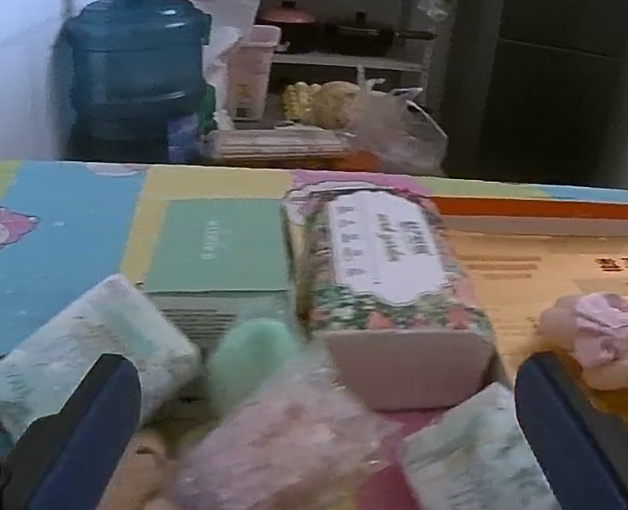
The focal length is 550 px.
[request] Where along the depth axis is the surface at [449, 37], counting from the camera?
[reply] Roughly 210.0 cm.
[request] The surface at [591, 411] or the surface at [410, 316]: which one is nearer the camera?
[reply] The surface at [591, 411].
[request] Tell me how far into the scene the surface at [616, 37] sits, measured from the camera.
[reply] Roughly 169.7 cm.
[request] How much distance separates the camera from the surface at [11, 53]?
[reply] Roughly 64.8 cm.
